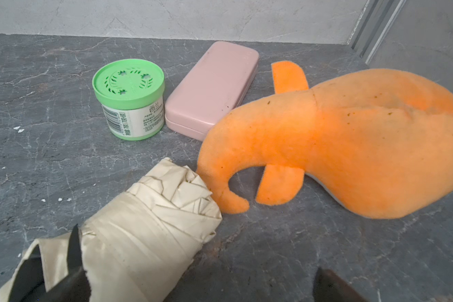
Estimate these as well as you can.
Which side edge of the image does the orange plush toy located at 376,132 fail to be nearer to than the green-lidded jar located at 129,82, right or left?
=> left
Which way would a fan aimed from the green-lidded jar located at 129,82 at the orange plush toy located at 376,132 push the air, left or right as seen by the camera?
=> right
